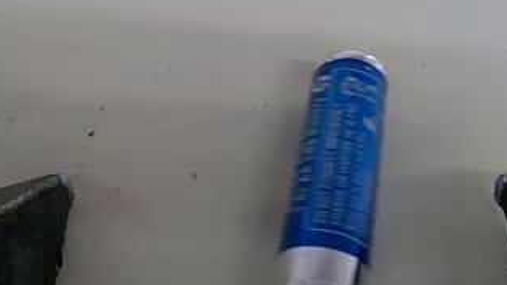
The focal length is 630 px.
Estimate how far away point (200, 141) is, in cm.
11.6
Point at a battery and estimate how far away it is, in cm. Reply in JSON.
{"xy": [333, 191], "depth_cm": 10.0}
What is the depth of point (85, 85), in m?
0.121
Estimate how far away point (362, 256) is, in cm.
9.6
